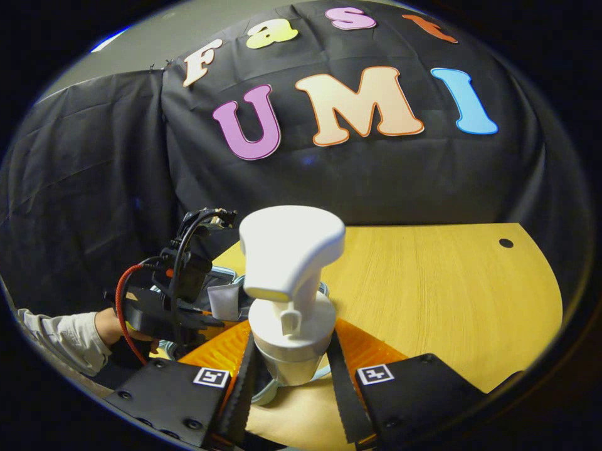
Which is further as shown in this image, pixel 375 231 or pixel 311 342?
pixel 375 231

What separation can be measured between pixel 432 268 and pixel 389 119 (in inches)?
19.83

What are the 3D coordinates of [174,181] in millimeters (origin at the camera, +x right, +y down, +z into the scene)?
(-645, -265, 860)

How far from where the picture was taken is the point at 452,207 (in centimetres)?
54.3

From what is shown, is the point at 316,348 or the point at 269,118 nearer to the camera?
the point at 316,348

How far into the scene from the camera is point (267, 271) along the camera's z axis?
6.5cm

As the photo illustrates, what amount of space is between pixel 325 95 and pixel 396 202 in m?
0.468

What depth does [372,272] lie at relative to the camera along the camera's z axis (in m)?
0.482

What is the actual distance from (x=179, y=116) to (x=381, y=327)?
3.970 feet

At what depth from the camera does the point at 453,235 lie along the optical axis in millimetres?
521

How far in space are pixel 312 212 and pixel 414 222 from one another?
0.677 meters

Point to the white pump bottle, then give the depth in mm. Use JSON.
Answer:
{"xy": [290, 288], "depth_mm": 62}

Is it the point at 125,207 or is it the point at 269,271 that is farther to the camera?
the point at 125,207

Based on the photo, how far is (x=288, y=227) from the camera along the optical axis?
0.077 meters

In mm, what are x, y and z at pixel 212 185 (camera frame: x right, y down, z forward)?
(-402, -214, 842)

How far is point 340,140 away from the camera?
58.4cm

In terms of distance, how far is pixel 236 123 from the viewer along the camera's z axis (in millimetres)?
658

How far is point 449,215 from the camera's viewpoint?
56.1cm
